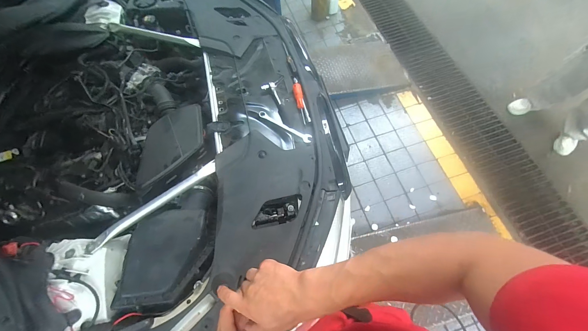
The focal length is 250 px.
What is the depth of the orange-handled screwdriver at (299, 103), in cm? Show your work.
Edge pixels: (295, 82), (304, 124)
Actual size parallel to the image plane ≈ 15.2 cm
Size in pixels = √((304 - 295)² + (124 - 82)²) = 43 px
Depth = focal length × actual size / size in pixels = 250 × 15.2 / 43 = 88.4 cm
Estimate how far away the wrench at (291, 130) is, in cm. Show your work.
Edge pixels: (258, 113), (311, 140)
Actual size parallel to the image plane ≈ 20.2 cm
Size in pixels = √((311 - 258)² + (140 - 113)²) = 59 px
Depth = focal length × actual size / size in pixels = 250 × 20.2 / 59 = 85.6 cm
